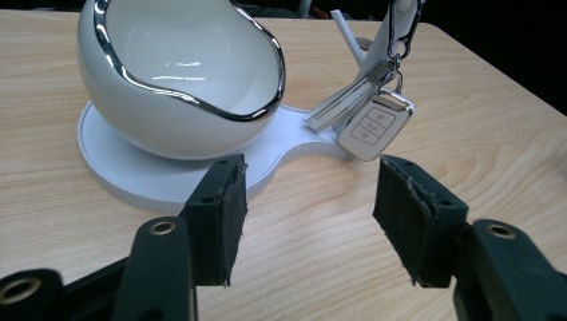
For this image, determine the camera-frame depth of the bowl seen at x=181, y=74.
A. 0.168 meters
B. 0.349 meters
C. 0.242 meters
C
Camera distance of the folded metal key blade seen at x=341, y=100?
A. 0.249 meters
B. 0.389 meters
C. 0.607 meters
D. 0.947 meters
A
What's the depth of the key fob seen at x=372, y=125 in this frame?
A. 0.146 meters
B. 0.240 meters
B
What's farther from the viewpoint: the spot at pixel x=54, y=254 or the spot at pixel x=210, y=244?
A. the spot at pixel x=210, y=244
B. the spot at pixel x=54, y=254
B
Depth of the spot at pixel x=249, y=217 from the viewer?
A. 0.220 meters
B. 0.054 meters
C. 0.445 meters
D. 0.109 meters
A
